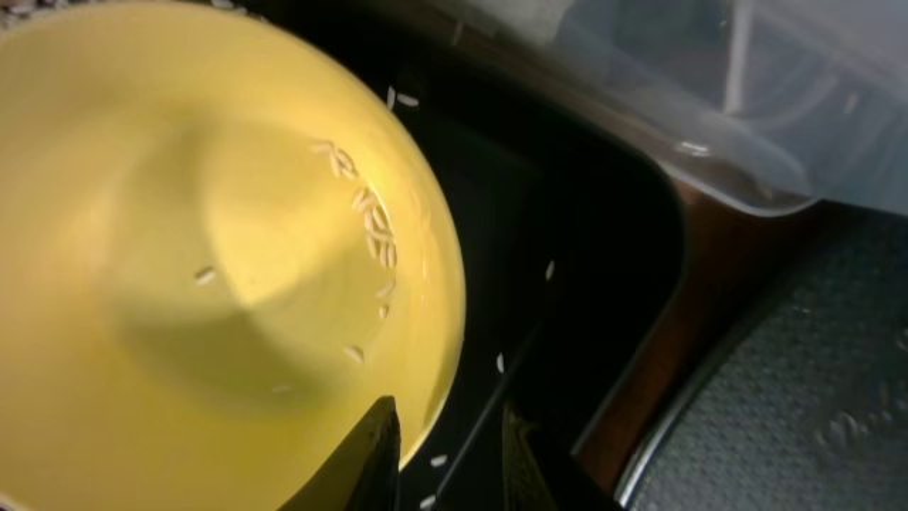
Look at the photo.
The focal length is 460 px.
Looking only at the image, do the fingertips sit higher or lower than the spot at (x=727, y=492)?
higher

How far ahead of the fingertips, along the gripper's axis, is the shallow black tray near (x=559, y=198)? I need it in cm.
6.6

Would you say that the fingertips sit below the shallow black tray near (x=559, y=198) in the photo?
yes

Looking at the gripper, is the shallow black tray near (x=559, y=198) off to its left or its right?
right

